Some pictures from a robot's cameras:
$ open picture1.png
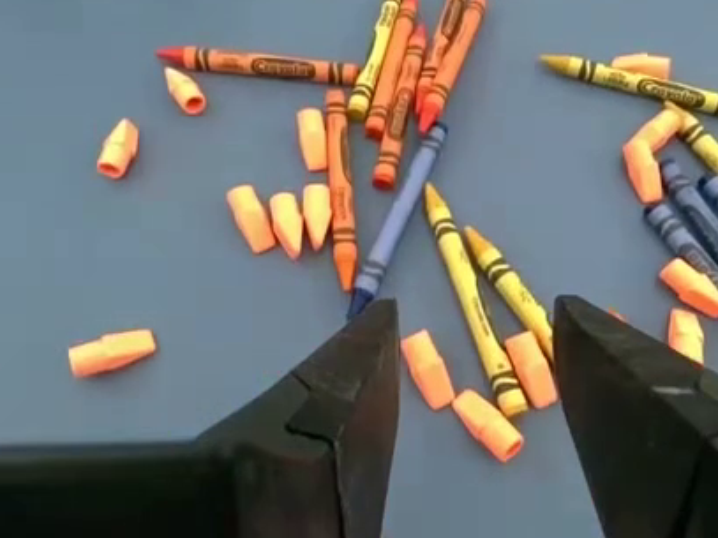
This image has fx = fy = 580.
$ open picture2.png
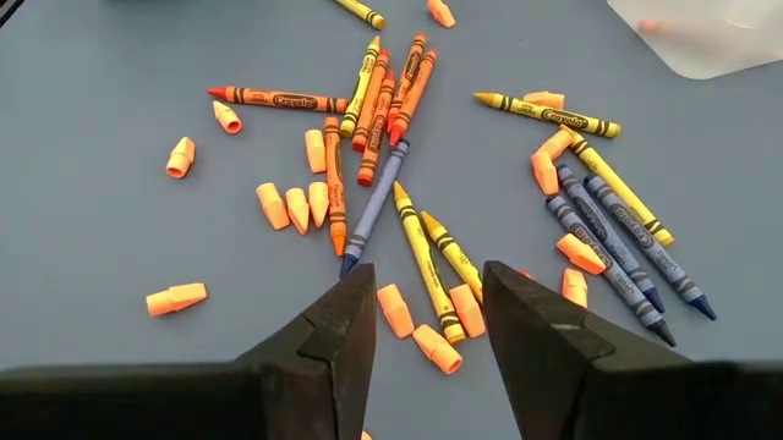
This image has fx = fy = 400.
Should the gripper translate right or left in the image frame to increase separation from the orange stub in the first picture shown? right
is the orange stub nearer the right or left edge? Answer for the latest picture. left
